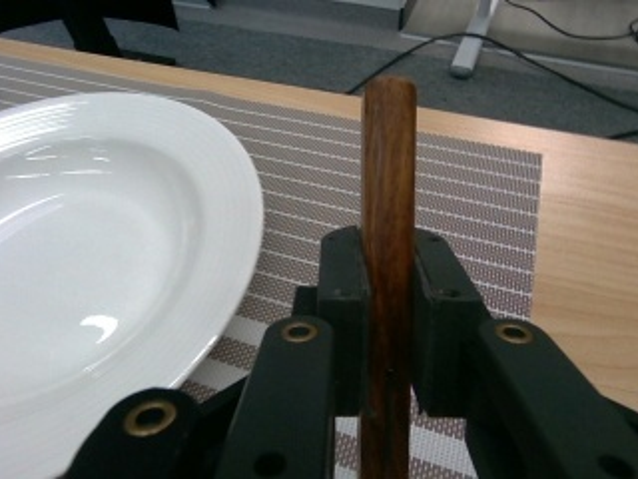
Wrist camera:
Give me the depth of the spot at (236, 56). 155.3 centimetres
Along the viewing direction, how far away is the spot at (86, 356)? 18.8 centimetres
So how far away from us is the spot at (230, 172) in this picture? 21.3 centimetres
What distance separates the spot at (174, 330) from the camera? 17.0 centimetres
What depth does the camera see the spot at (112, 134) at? 24.6 centimetres
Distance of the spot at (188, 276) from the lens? 19.0 centimetres
